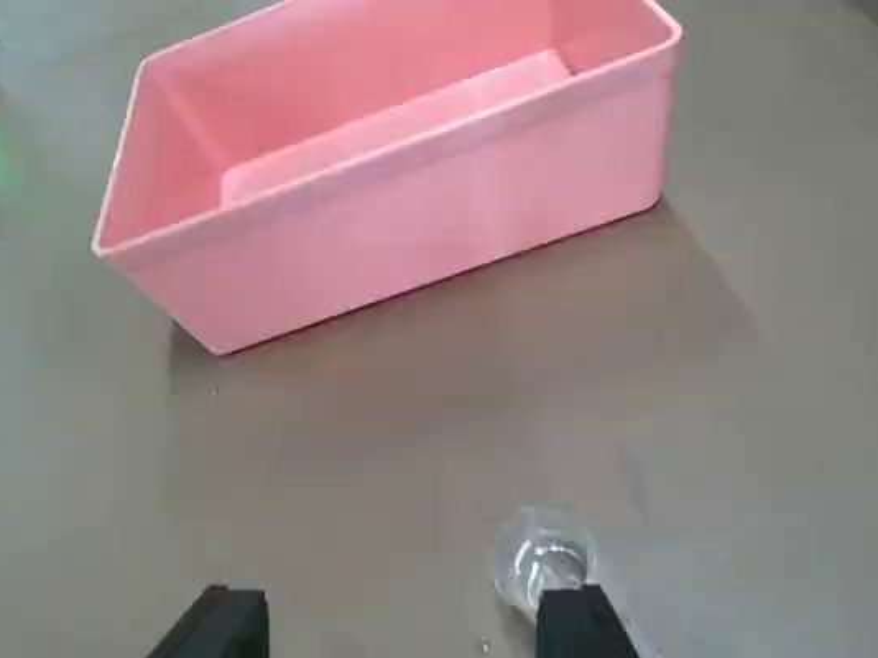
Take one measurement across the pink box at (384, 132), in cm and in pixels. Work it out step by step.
Physical size: about 31.8 cm
Endpoints: (95, 232), (680, 31)
Size in the image = sqrt((680 - 95)^2 + (232 - 31)^2) = 619 px
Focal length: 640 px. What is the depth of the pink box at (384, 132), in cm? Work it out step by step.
Distance = focal length * physical size / size in the image = 640 * 31.8 / 619 = 32.9 cm
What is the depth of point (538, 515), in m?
0.294
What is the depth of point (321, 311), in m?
0.396
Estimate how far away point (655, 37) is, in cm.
32.9
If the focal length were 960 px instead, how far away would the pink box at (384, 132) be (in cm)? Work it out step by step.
Distance = focal length * physical size / size in the image = 960 * 31.8 / 619 = 49.3 cm
